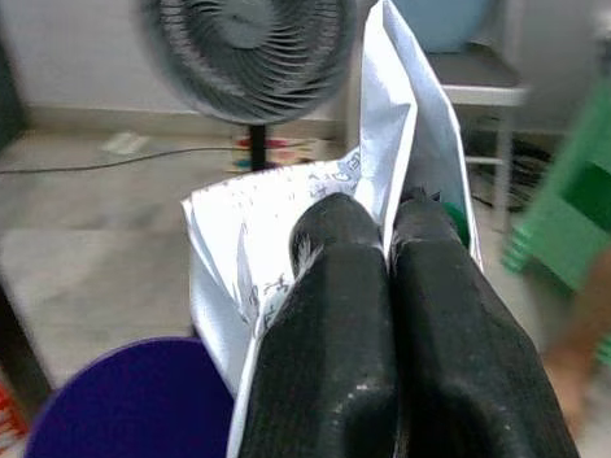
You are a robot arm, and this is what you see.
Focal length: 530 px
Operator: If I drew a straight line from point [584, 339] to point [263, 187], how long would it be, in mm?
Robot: Roughly 937 millimetres.
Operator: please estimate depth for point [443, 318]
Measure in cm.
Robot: Roughly 6.3 centimetres from the viewpoint.
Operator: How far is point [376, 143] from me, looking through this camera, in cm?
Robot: It's 10.6 centimetres away.
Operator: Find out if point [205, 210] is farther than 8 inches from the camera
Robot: Nope
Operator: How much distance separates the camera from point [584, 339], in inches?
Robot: It's about 35.5 inches away.
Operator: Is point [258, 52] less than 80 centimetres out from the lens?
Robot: Yep
